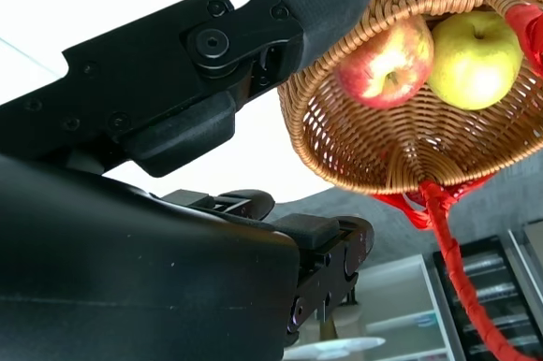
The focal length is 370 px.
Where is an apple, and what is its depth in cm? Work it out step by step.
Pixel: (387, 70)
Edges: (349, 95), (432, 41)
Size in pixels = √((432 − 349)² + (95 − 41)²) = 99 px
Actual size ≈ 6.0 cm
Distance from the camera = focal length × actual size / size in pixels = 370 × 6.0 / 99 = 22.4 cm
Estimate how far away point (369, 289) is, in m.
3.570
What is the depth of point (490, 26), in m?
0.227
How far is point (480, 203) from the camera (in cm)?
249.6
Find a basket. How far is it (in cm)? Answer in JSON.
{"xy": [370, 151], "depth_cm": 32.9}
